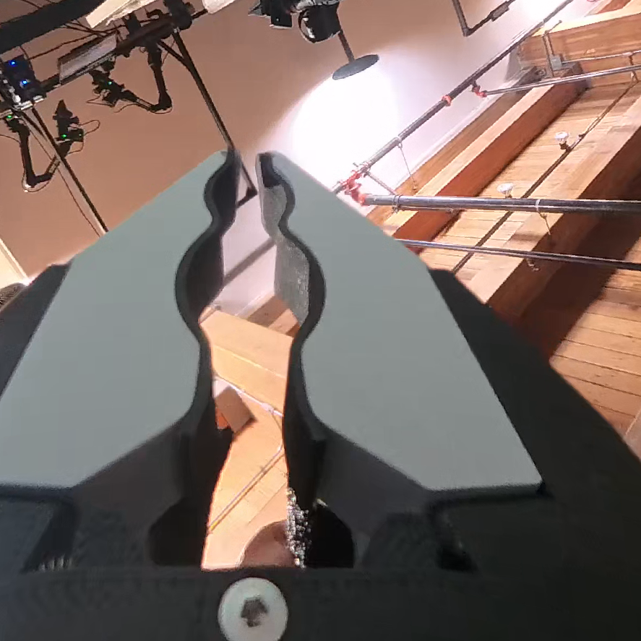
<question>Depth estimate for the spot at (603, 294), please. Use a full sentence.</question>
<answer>Measured from the camera, the spot at (603, 294) is 3.82 metres away.</answer>
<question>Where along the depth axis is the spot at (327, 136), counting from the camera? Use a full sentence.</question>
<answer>The estimated depth of the spot at (327, 136) from the camera is 4.80 metres.</answer>
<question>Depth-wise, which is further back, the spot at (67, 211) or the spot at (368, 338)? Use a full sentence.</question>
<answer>Of the spot at (67, 211) and the spot at (368, 338), the one sitting further away is the spot at (67, 211).</answer>
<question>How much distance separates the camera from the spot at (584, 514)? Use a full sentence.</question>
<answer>In camera coordinates, the spot at (584, 514) has a depth of 0.07 metres.</answer>
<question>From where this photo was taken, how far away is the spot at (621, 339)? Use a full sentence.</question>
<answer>The spot at (621, 339) sits 3.51 metres from the camera.</answer>
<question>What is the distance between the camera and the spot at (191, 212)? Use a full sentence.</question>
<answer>Relative to the camera, the spot at (191, 212) sits at a depth of 0.11 metres.</answer>
